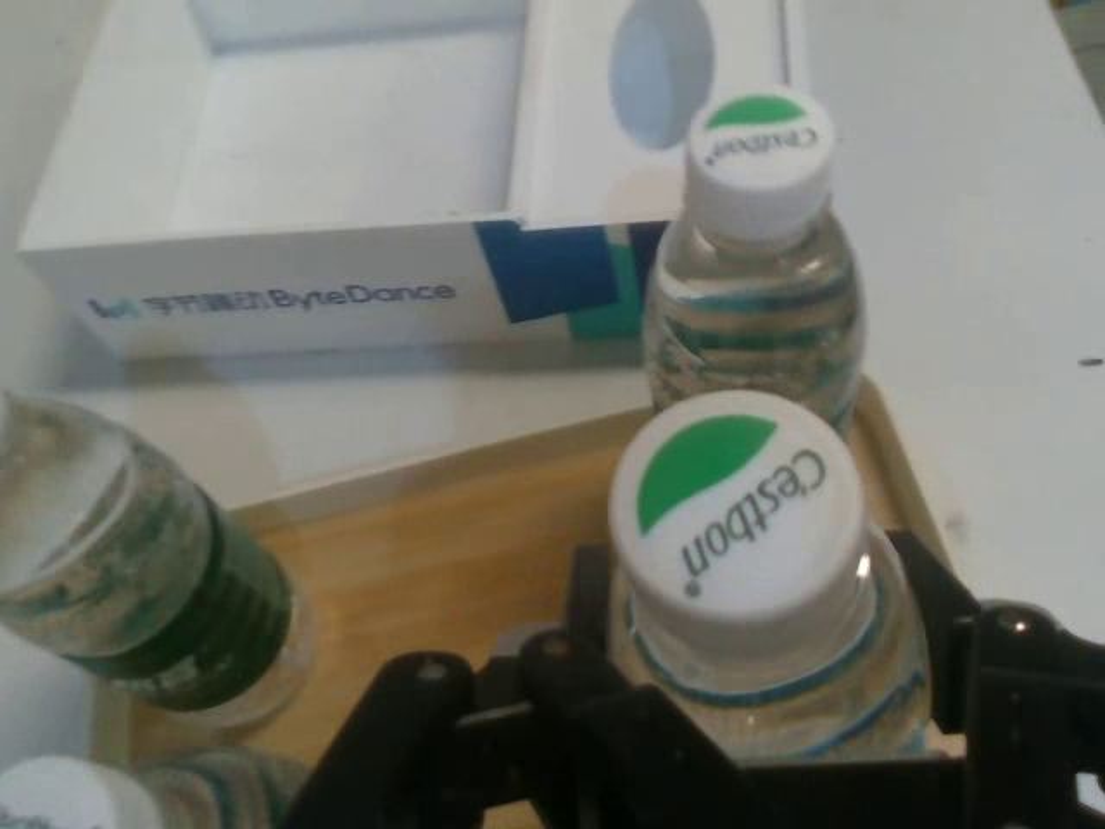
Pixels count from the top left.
| estimated width of the white cap located at (757,147) | 2.9 cm |
| more remote of the box located at (278,173) and the white cap located at (757,147) | the box |
